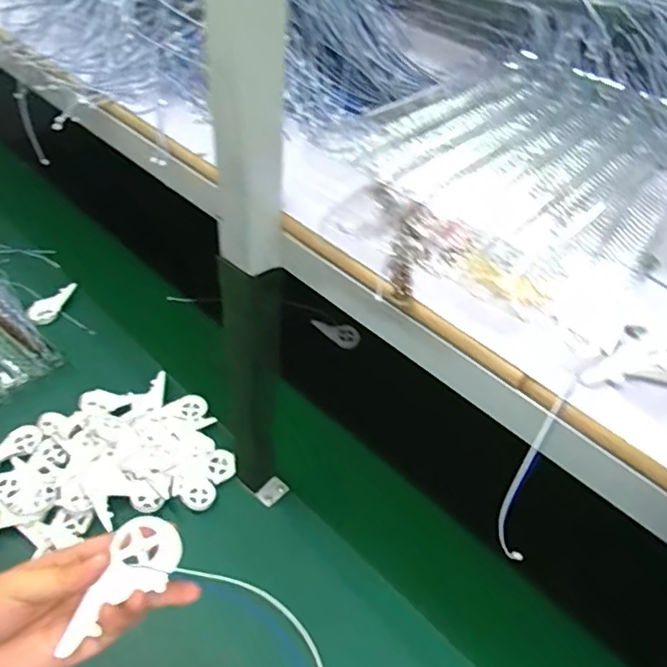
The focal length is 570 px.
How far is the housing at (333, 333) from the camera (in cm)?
103.8
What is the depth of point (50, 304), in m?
1.02
